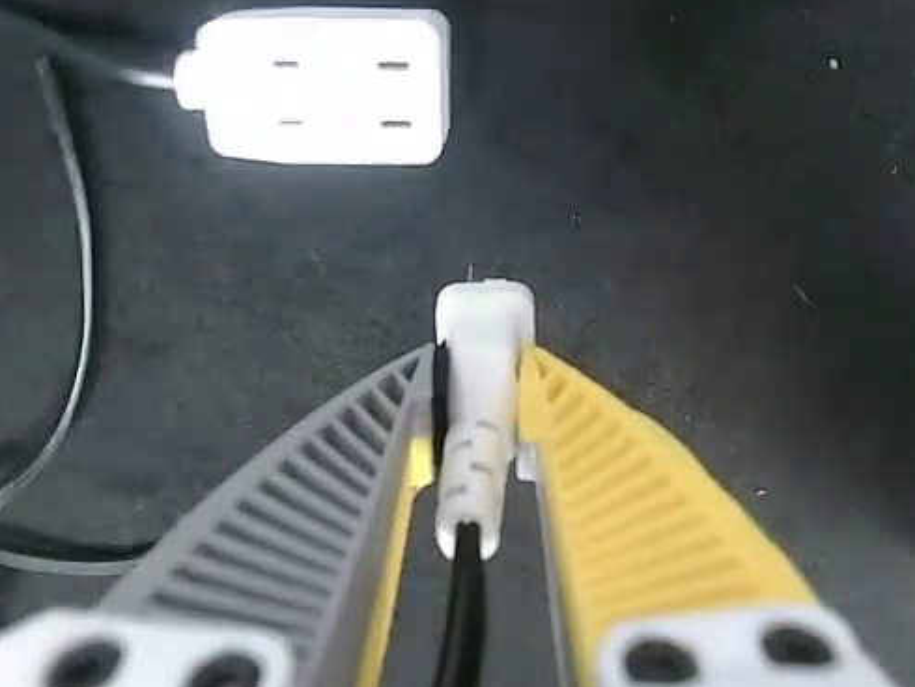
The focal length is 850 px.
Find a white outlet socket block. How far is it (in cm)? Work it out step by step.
Pixel: (318, 84)
Edge pixels: (172, 86), (449, 86)
Span in the image = 449 - 172 = 277 px
Actual span ≈ 5.9 cm
Depth = focal length · actual span / span in the image = 850 · 5.9 / 277 = 18.1 cm
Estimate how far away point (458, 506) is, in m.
0.11
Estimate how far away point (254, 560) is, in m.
0.08
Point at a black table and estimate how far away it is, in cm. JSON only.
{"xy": [818, 81], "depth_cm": 18.6}
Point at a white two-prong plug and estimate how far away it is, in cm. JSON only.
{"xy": [482, 407], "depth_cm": 12.1}
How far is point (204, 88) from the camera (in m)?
0.17
